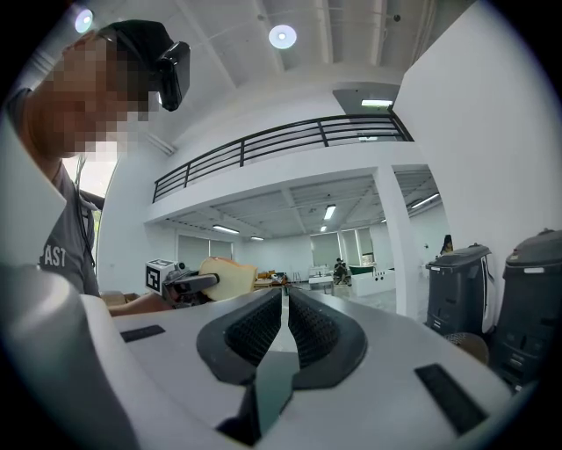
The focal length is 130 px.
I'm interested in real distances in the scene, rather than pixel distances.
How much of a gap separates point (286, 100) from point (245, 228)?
4364mm

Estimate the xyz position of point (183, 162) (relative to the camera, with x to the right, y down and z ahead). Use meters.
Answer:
(-2.798, -1.743, 3.023)

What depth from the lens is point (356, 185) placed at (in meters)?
2.57

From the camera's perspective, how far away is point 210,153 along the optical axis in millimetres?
2562

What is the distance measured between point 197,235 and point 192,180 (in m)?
2.78

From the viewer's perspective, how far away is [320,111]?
2.32 meters

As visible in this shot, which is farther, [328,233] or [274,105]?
[328,233]

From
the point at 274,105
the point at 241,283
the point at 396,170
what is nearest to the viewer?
the point at 241,283

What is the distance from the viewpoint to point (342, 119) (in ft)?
6.62

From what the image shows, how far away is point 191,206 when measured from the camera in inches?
88.33

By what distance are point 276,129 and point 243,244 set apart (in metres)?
6.37

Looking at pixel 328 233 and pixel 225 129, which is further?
pixel 328 233

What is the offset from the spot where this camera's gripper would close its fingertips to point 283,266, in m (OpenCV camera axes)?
(0.033, 2.200, 6.726)

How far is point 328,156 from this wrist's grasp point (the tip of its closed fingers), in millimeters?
2040

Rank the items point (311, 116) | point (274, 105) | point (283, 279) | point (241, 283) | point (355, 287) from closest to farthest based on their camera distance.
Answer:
point (241, 283) < point (311, 116) < point (274, 105) < point (355, 287) < point (283, 279)

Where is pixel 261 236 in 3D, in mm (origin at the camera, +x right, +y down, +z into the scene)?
(-1090, 647, 6673)

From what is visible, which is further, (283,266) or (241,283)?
(283,266)

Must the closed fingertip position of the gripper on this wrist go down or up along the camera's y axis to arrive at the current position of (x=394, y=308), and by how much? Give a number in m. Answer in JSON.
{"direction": "down", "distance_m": 1.980}

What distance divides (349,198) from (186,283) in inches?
139.65

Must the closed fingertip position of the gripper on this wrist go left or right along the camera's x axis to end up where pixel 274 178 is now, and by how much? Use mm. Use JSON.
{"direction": "left", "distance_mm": 113}

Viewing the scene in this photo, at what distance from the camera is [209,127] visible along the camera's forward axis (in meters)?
2.92

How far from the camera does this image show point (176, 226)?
366.0cm

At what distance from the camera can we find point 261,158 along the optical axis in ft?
7.43

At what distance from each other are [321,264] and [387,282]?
3418 mm

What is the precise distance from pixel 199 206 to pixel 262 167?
1434mm

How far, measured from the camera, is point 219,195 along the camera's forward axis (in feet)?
6.73

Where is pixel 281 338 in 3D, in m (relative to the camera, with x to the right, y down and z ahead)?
(-0.024, 2.177, 2.064)
